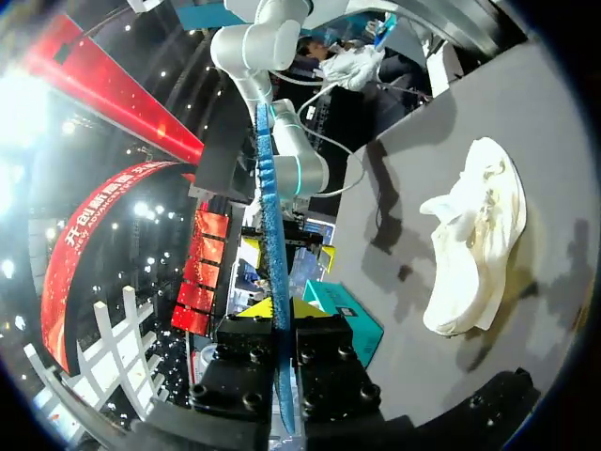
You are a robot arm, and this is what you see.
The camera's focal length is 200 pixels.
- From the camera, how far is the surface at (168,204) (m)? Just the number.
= 4.871
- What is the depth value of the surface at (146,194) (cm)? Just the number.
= 391.6
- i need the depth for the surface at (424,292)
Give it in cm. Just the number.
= 31.8
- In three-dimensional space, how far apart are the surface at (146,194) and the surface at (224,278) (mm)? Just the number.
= 3574
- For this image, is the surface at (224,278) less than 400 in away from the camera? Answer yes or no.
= Yes
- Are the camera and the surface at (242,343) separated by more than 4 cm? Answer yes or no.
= Yes
